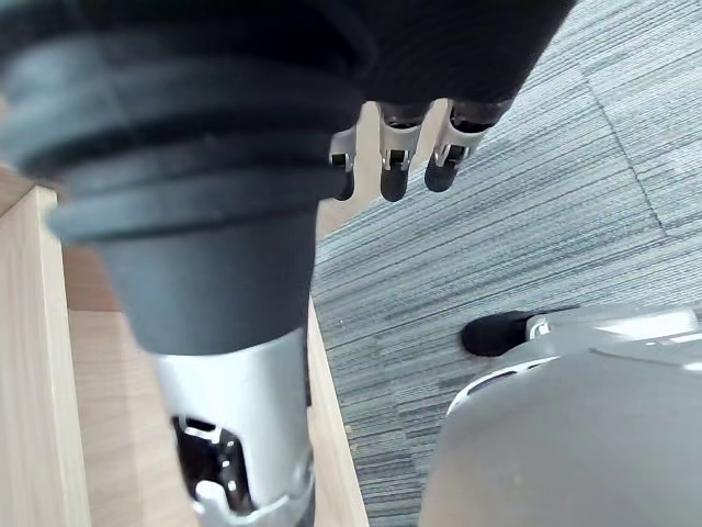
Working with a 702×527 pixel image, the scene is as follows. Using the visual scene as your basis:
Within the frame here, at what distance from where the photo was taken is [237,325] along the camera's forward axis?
0.06 m

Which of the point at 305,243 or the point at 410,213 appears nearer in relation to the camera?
the point at 305,243

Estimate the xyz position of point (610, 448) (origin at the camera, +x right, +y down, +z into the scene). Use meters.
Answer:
(0.062, 0.040, 0.076)

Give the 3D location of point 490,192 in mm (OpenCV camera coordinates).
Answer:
(267, -151, 594)

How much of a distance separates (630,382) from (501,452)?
0.174 ft

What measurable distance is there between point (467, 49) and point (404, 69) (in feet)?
0.04

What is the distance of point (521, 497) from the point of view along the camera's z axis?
0.11 m

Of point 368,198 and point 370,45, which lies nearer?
point 370,45

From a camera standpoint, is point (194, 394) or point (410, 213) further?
point (410, 213)

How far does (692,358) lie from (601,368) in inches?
0.92

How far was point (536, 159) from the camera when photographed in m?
0.57

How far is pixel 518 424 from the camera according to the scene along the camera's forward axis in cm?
12.2

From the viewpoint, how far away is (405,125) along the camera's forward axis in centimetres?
13.9

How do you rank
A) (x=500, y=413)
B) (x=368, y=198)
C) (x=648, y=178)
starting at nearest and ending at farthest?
(x=500, y=413) < (x=648, y=178) < (x=368, y=198)

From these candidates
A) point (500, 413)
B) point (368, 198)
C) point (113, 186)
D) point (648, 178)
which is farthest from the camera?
point (368, 198)

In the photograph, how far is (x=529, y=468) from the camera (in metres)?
0.09

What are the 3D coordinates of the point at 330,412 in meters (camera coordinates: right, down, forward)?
(-0.023, 0.268, 0.649)

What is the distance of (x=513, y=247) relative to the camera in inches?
22.26

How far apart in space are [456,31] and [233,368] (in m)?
0.08

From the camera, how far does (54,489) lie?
24.4cm

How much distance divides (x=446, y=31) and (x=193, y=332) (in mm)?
75

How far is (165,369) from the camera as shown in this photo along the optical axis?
6.9cm

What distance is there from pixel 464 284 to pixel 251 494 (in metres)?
0.57
